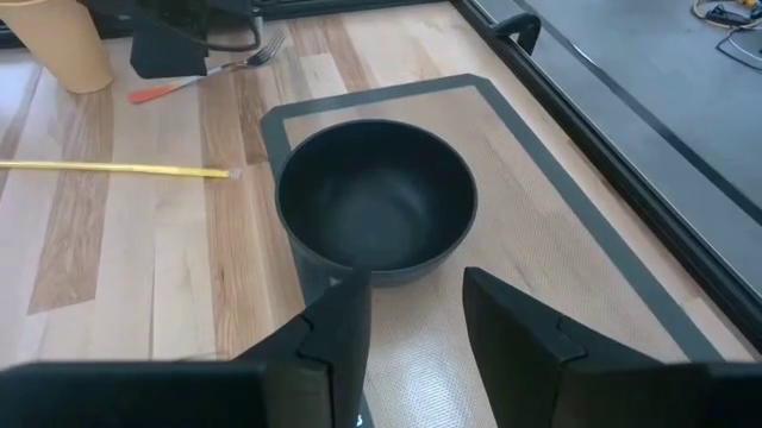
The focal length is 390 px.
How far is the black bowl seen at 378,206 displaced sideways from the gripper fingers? About 0.014 m to the left.
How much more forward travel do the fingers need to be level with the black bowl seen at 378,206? Roughly 0.229 m ahead of the tips.
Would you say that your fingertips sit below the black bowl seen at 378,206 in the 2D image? Yes.
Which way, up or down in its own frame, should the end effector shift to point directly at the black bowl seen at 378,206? Shift down.
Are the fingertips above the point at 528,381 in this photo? Yes.
